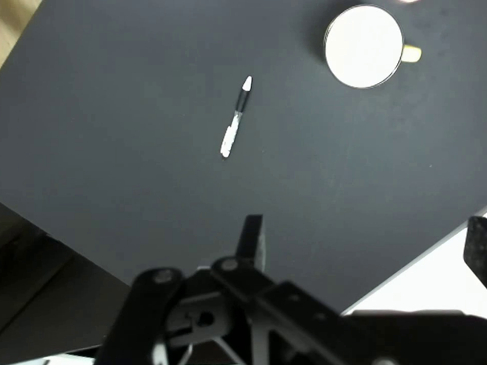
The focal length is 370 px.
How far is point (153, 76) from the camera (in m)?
0.542
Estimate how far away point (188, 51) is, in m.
0.528
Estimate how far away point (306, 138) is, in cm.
58.3
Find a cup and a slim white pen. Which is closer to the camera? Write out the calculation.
Cup: pixel (366, 49), depth ≈ 44.1 cm
Slim white pen: pixel (232, 129), depth ≈ 57.4 cm
Comparison: 44.1 < 57.4
Closer: cup
